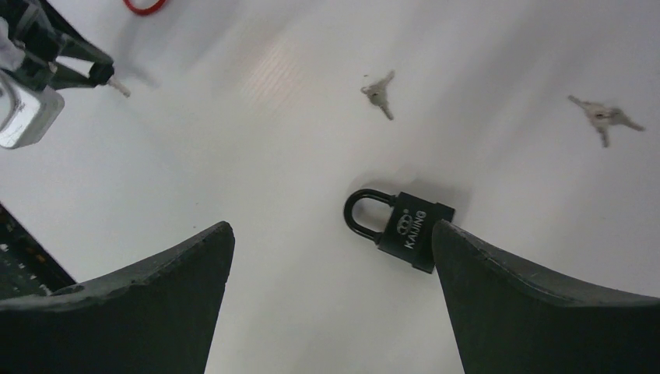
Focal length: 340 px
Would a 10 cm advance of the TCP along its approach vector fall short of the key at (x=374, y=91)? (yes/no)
yes
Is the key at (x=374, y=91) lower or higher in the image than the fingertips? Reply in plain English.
In the image, the key at (x=374, y=91) appears higher than the fingertips.
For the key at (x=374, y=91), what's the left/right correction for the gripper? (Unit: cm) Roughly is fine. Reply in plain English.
The side-to-side move that centers the gripper on the key at (x=374, y=91) is 4 cm right.
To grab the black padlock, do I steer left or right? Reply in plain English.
To line up with the black padlock, the gripper must shift right.
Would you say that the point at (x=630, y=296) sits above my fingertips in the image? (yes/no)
No.
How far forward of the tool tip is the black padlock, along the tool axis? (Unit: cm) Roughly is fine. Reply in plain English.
The axial distance from the jaws to the black padlock is 6 cm.
